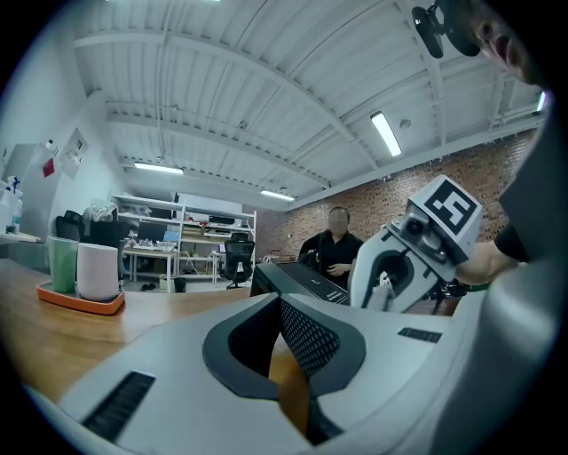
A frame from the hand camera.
[request] Less than 2 m between the lens and the spot at pixel (311,168)? Return a boolean.
[reply] False
[request] depth from camera for the spot at pixel (205,117)
Give it in metres. Reply in plain English.
[reply] Depth: 1.64 m.
[request] In this picture, how far from the camera is the spot at pixel (272,160), in metres? Reply in plain English.
[reply] 2.72 m, roughly.
[request] Does the spot at pixel (253,157) fall at a range of less than 6 m from the camera? Return a boolean.
[reply] True
[request] Work out whether the spot at pixel (191,287) or the spot at pixel (256,309) is the more distant one. Reply in plain English.
[reply] I think the spot at pixel (191,287).
[request] Depth to the spot at pixel (164,287), please. Give it in metres. Reply in plain English.
[reply] The spot at pixel (164,287) sits about 1.80 m away.
